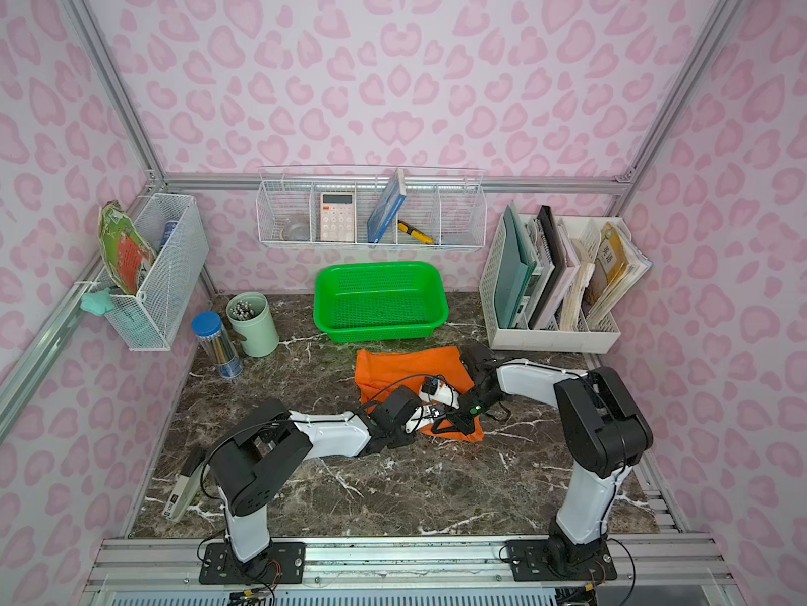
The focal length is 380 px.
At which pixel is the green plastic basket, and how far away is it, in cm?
(361, 301), 120.8 cm
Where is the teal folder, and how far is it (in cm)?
(516, 271), 88.2 cm
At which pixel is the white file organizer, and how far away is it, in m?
(527, 281), 0.883 m
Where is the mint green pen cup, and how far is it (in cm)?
(250, 310), 95.4 cm
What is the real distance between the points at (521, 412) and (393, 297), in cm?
50.9
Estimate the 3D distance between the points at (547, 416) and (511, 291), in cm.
32.8
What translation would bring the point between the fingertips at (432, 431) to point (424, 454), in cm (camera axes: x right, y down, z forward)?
-2.1, 5.1, -1.4
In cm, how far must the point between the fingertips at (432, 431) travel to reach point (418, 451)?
5.7
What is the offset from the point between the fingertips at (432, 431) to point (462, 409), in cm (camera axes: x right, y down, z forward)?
5.5, -6.9, -7.3
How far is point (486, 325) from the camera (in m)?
1.135
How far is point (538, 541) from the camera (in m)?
0.769
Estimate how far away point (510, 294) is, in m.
0.936
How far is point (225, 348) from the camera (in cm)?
94.5
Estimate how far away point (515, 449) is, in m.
0.899
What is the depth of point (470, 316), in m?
1.164
